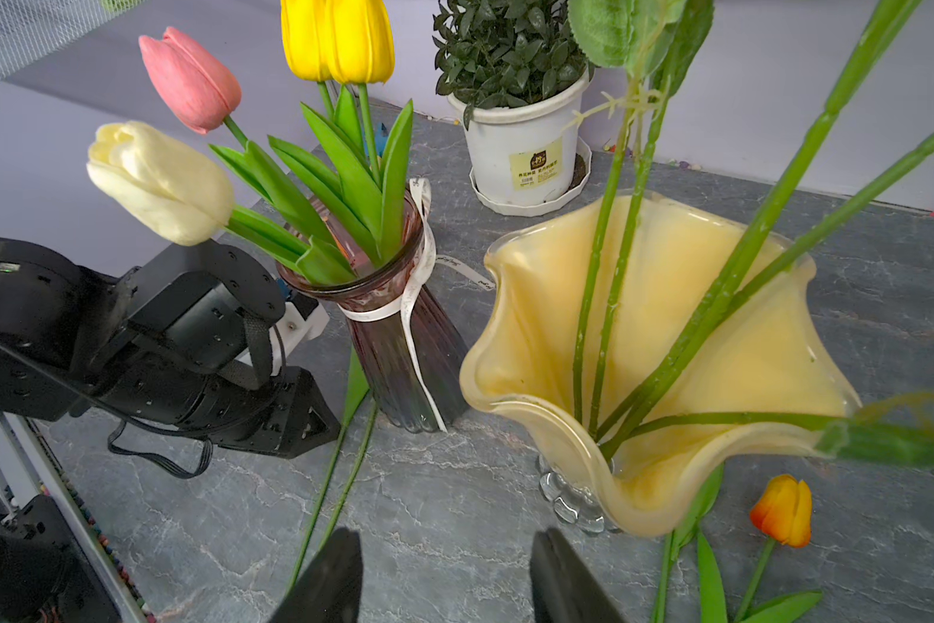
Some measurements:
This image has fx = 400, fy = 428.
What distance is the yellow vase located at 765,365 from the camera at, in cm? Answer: Roughly 16.0 centimeters
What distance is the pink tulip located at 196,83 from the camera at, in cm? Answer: Roughly 19.8 centimeters
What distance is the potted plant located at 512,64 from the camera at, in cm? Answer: Roughly 39.8 centimeters
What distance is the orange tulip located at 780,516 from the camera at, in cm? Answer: Roughly 28.0 centimeters
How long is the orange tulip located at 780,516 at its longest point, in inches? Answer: Roughly 1.7 inches
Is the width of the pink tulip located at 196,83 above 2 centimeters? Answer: Yes
